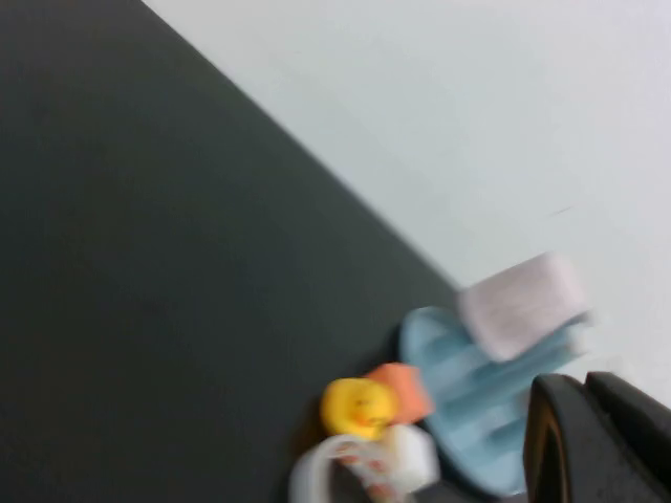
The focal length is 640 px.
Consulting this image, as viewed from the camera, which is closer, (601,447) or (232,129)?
(601,447)

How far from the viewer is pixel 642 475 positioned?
80 millimetres

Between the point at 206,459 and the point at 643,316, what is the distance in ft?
2.262

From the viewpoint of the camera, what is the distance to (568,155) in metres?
0.702

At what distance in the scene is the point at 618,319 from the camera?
846mm

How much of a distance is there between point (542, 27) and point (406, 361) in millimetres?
348

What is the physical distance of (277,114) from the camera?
680 millimetres

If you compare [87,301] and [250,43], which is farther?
[250,43]

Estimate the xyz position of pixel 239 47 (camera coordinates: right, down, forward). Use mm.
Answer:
(-98, -209, 637)

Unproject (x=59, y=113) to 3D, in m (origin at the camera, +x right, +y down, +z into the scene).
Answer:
(-0.181, -0.094, 0.418)

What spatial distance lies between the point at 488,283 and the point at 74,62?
1.280ft

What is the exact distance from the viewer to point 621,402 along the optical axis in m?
0.100

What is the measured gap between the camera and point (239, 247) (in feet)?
1.576

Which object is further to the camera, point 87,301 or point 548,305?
point 548,305

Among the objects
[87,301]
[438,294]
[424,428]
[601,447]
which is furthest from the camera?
[438,294]

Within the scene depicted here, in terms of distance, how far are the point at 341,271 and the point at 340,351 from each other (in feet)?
0.331

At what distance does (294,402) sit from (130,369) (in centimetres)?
12.2

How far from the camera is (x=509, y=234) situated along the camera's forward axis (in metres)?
0.766

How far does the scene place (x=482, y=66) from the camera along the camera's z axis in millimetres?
643

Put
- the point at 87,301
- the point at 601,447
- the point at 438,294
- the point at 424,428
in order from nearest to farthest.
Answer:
the point at 601,447
the point at 87,301
the point at 424,428
the point at 438,294

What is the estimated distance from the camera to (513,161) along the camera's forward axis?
707 millimetres

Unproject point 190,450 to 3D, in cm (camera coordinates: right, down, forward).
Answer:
(-7.7, 10.1, 33.5)

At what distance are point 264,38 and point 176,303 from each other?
34.1 centimetres
